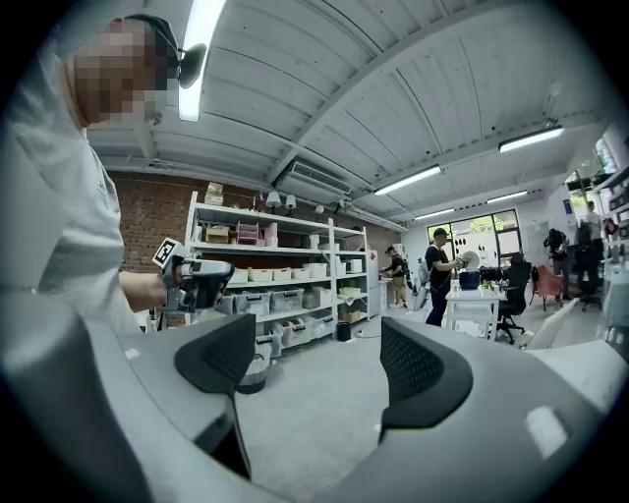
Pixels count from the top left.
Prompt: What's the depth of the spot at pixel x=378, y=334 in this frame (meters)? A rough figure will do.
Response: 2.1

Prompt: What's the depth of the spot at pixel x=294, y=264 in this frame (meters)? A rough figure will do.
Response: 2.7

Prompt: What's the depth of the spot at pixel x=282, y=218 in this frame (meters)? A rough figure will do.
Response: 2.0

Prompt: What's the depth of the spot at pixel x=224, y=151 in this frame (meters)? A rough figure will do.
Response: 1.8

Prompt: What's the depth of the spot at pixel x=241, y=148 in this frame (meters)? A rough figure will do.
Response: 1.8

